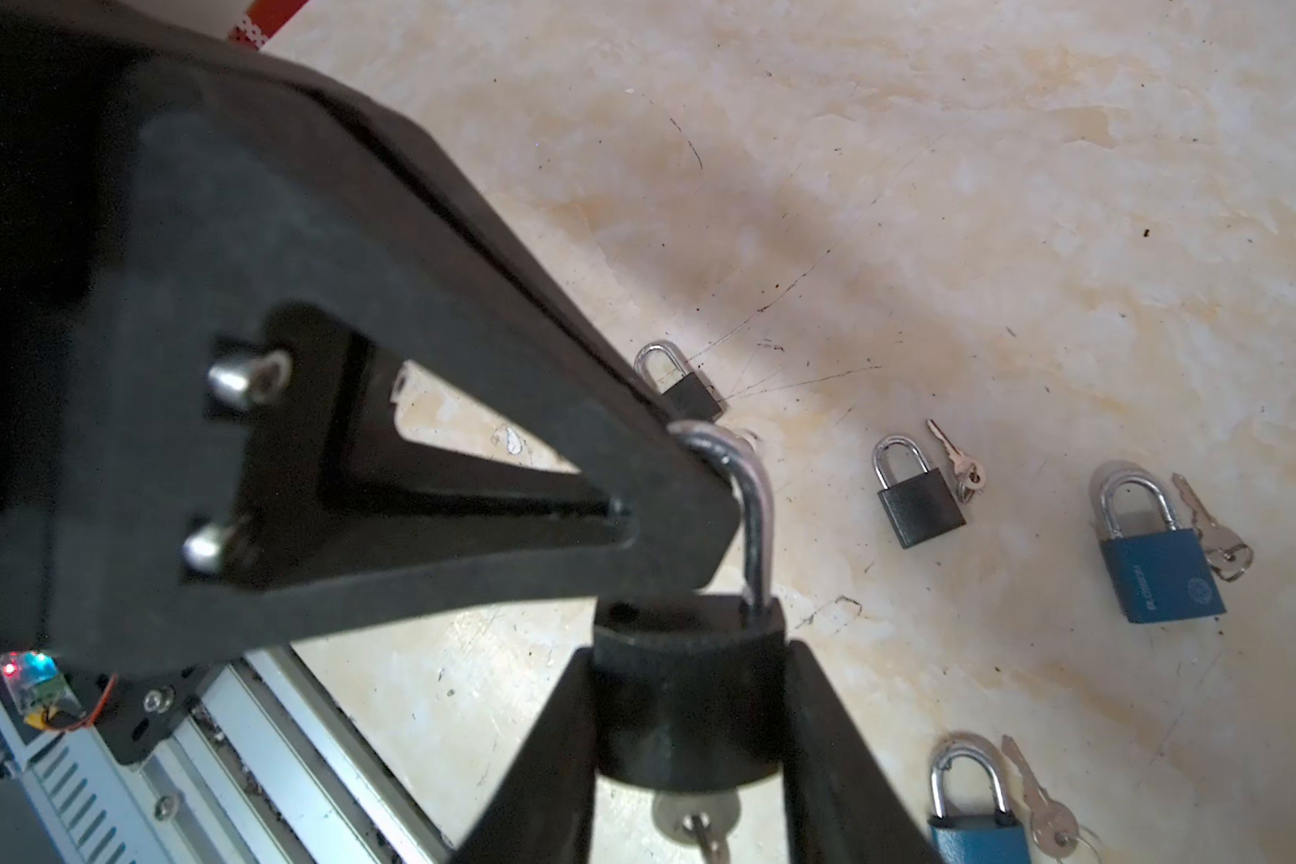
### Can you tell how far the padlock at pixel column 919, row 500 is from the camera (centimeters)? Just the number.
26.3

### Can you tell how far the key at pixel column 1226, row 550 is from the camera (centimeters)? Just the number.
24.6

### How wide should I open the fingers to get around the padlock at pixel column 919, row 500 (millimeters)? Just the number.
33

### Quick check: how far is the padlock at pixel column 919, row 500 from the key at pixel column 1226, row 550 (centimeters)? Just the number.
13.7

